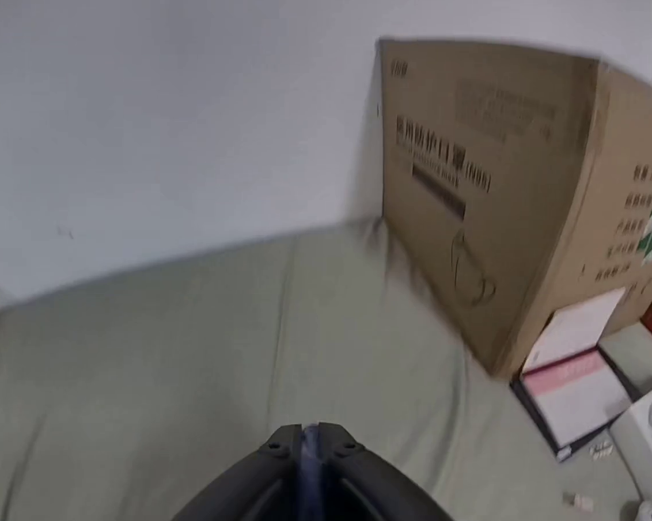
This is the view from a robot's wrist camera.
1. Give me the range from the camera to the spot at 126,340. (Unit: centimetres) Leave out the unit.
61.1
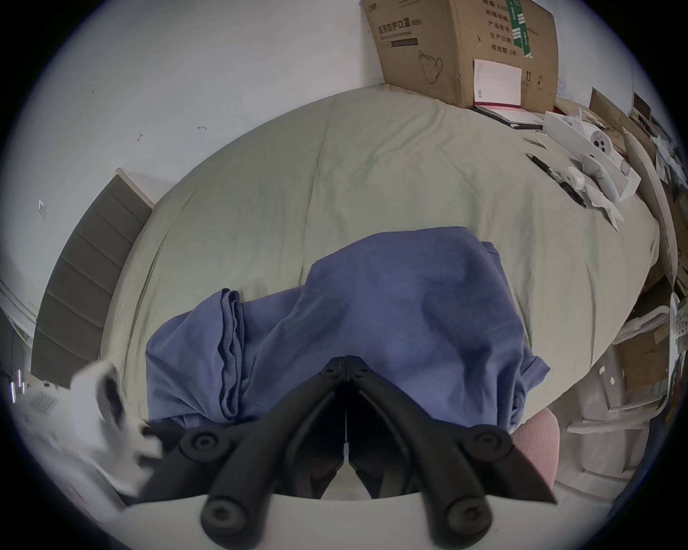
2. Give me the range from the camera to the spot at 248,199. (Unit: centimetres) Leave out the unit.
34.5
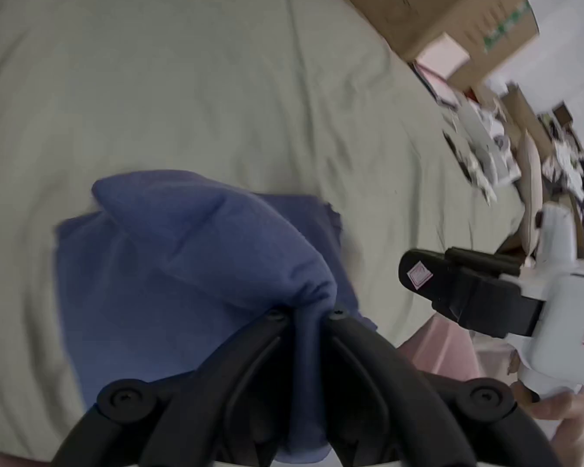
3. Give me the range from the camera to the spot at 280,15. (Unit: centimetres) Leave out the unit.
36.3
